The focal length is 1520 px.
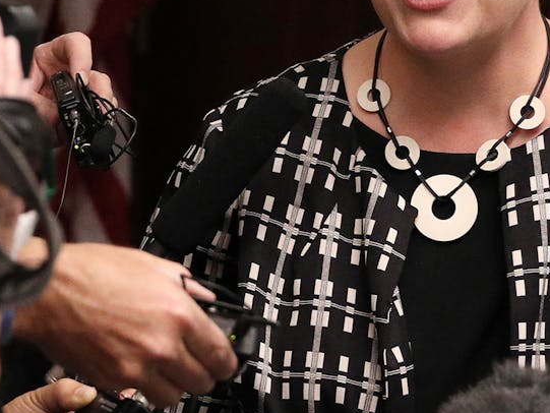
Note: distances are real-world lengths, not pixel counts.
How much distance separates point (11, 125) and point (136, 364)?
0.38 metres

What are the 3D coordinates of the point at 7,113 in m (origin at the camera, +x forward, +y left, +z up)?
(0.96, 0.17, 0.06)

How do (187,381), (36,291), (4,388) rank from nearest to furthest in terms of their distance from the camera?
1. (36,291)
2. (187,381)
3. (4,388)

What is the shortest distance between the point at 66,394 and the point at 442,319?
495mm

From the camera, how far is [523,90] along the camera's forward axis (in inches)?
77.9

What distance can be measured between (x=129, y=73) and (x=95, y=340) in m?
3.10

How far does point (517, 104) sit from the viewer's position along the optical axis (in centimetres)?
196

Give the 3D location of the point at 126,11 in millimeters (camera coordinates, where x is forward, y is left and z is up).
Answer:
(3905, 380, 499)

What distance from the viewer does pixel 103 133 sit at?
1.60m

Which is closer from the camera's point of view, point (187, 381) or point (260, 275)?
point (187, 381)

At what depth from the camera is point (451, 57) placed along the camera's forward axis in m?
1.94

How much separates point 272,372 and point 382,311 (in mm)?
154

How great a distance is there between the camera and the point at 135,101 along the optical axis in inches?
179

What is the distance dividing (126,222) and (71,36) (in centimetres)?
231

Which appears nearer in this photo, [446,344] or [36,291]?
[36,291]

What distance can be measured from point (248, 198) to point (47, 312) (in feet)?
2.16

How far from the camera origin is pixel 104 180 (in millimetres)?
3937

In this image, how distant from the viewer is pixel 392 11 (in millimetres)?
1958

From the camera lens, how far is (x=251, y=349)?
1346 mm

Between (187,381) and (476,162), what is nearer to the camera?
(187,381)

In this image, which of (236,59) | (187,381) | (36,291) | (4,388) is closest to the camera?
(36,291)

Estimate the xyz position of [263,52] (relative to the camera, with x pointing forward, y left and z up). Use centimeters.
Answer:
(421, 3, 43)

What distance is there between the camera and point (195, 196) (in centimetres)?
165
